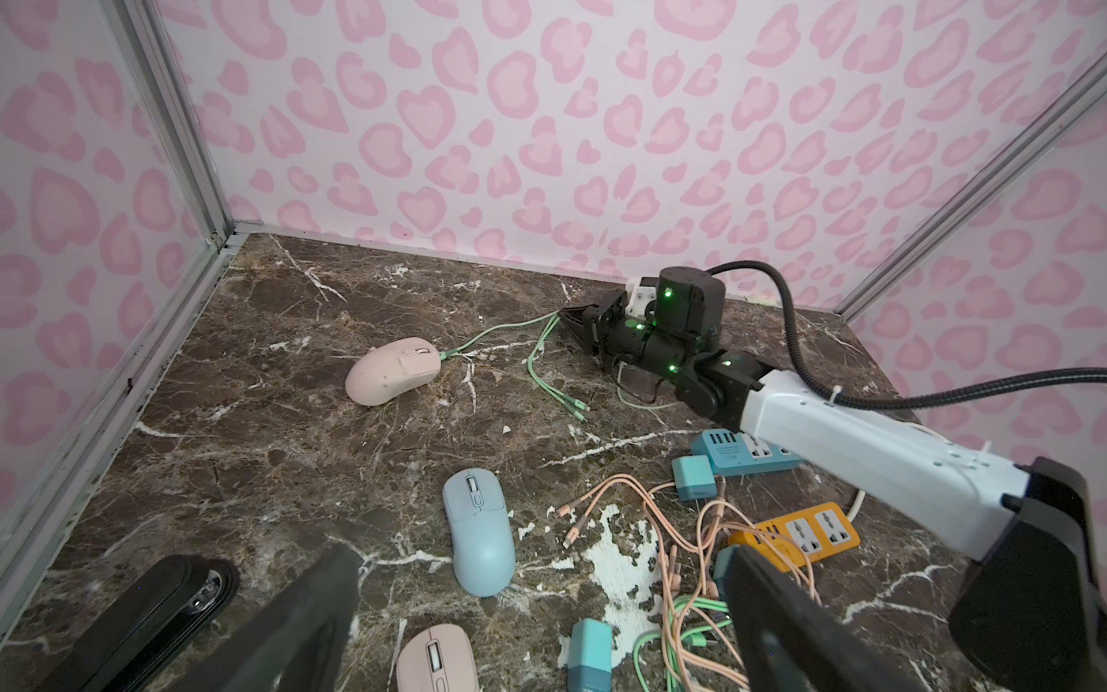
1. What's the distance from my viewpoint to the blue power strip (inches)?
19.5
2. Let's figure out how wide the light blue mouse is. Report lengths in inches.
2.1
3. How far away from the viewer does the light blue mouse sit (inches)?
14.0
